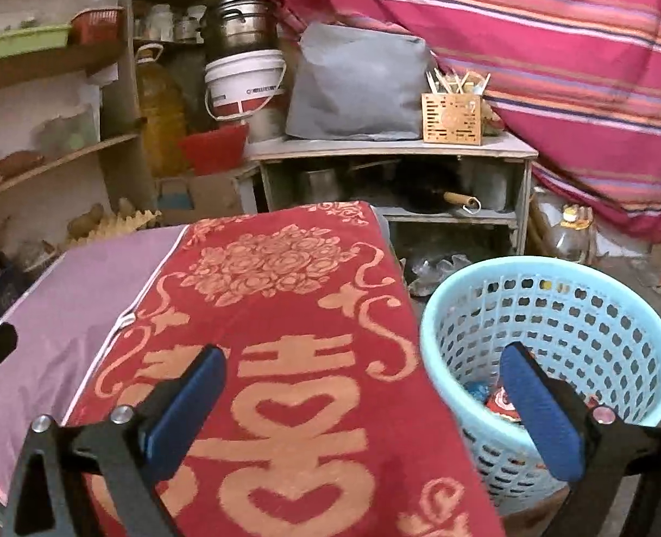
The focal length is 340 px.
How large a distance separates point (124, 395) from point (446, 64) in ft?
3.845

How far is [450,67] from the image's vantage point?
90.4 cm

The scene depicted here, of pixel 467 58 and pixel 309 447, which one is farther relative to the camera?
pixel 467 58

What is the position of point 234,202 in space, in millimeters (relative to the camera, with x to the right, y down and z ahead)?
(-253, -170, 843)

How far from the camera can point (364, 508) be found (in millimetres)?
157

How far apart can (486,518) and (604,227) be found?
1.429 meters

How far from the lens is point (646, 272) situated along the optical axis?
0.969 meters

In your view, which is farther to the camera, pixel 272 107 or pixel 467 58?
pixel 272 107

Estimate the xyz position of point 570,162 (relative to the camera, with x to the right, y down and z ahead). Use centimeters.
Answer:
(84.5, -36.7, 91.7)

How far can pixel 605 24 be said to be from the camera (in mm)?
610

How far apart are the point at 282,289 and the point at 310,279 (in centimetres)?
3.5

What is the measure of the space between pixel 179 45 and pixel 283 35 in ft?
1.344

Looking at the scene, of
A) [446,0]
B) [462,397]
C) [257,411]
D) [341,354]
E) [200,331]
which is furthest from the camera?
[446,0]

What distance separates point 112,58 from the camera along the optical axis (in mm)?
717

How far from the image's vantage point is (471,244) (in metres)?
1.072

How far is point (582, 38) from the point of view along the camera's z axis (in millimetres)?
682

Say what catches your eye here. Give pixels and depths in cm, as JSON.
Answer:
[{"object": "striped curtain", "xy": [550, 26], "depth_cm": 71.2}, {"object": "red cloth", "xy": [295, 379], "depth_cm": 25.9}, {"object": "low grey stand", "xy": [392, 151], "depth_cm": 76.1}, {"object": "bottle", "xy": [572, 232], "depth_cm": 86.9}, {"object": "light blue perforated basket", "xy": [599, 324], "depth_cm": 28.3}]

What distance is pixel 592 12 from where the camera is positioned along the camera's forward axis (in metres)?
0.615
